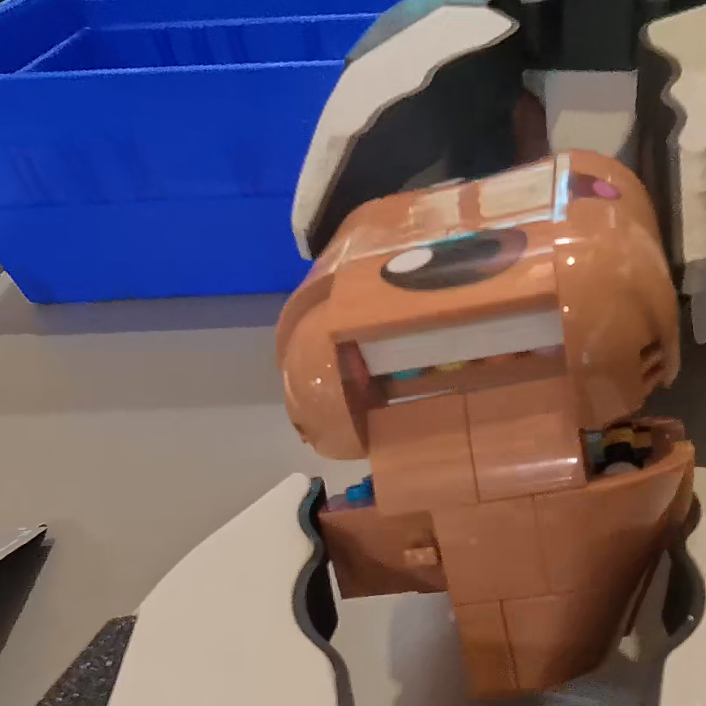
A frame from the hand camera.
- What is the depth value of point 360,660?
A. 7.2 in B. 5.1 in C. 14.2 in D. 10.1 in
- A.
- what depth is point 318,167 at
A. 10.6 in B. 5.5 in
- B.
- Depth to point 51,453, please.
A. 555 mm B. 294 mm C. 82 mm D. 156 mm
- B.
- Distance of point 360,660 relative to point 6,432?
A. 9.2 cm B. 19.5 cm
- B.
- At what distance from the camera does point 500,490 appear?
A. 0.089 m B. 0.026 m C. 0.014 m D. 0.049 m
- A.
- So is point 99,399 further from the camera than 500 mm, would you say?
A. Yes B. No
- B.
